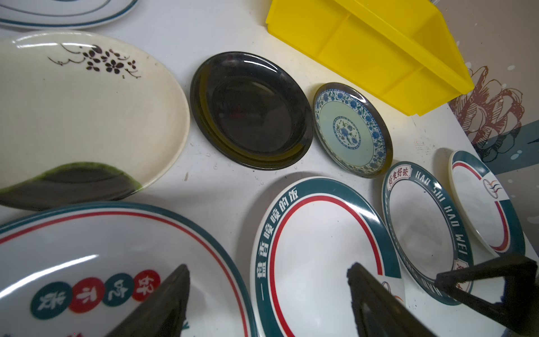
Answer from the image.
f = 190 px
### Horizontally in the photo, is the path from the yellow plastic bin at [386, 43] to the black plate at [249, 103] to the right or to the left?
Left.

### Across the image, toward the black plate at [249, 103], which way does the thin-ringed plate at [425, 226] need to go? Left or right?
Left.

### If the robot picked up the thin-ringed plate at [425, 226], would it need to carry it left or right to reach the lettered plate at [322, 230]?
Left.

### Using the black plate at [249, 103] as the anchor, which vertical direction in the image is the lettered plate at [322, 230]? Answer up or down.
Down.

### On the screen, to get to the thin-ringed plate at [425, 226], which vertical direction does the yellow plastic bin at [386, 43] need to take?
Down.

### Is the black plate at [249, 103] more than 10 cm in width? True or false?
True.

